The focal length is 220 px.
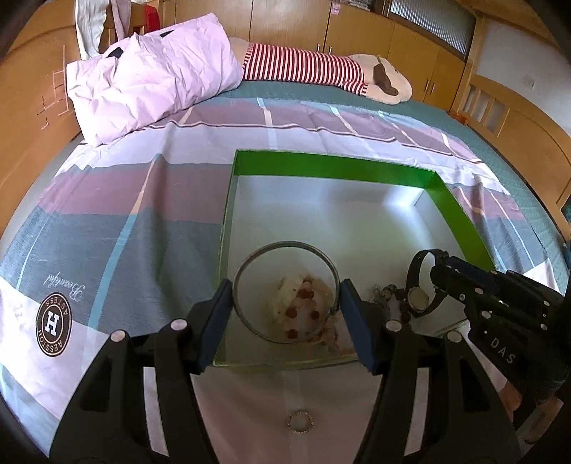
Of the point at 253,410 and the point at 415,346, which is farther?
the point at 253,410

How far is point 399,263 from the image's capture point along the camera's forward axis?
0.235 meters

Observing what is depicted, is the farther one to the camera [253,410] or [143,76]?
[143,76]

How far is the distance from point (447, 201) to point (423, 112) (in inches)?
35.95

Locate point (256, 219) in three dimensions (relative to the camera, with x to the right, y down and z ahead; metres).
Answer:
(-0.034, -0.009, 0.254)

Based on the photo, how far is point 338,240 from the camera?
24.8 cm

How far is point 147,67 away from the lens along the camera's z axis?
0.333m

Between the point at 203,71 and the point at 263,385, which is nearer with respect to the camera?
the point at 263,385

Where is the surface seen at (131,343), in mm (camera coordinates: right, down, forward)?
(-59, 45, 60)

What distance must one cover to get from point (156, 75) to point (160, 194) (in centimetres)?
35.5

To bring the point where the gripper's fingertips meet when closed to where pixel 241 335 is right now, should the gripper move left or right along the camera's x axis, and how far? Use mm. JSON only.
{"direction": "left", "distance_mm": 37}

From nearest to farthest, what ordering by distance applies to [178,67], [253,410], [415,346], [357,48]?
[415,346]
[253,410]
[178,67]
[357,48]

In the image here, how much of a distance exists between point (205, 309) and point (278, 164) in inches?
7.35

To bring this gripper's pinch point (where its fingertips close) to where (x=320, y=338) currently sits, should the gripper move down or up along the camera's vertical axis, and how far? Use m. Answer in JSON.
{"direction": "down", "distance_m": 0.053}

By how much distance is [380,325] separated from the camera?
74 millimetres

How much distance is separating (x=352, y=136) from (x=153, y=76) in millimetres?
494

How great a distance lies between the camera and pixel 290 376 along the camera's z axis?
0.150 metres

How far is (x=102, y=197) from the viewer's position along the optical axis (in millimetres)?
249

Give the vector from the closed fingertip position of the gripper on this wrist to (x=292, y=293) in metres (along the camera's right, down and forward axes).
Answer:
(0.006, 0.014, 0.026)

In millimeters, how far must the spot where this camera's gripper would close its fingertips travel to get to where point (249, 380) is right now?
94

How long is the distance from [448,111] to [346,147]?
139.5 cm

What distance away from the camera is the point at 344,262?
0.230 m

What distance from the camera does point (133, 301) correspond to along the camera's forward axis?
0.169 m

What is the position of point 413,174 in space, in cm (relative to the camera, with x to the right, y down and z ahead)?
(17.5, -7.2, 25.9)

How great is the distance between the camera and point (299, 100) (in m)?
0.567

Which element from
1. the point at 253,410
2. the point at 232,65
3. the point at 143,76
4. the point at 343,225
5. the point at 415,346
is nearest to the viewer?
the point at 415,346

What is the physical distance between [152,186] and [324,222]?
0.236 m
